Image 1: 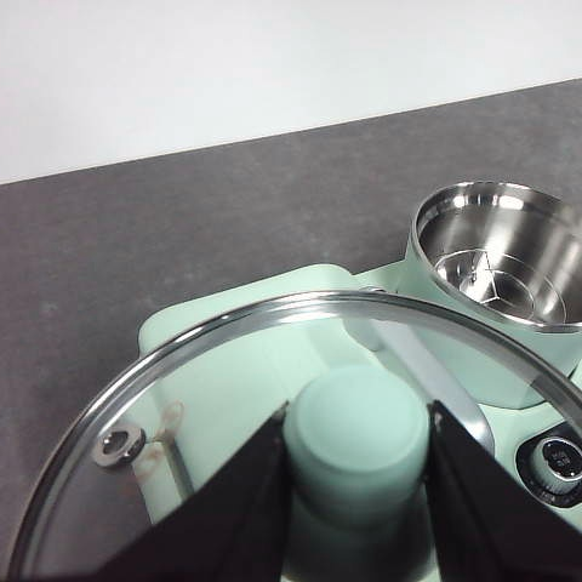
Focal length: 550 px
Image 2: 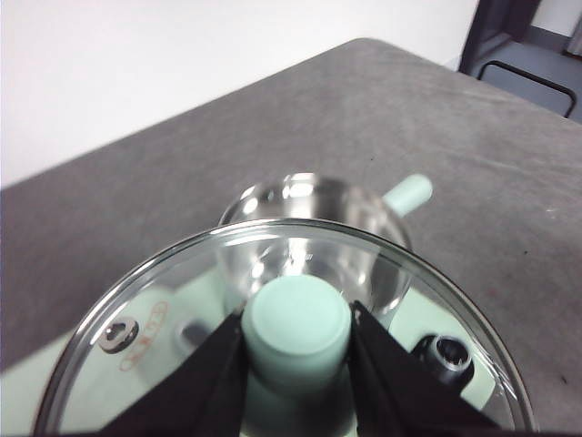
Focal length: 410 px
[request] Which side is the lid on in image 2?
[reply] Left.
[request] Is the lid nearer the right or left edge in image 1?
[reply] Right.
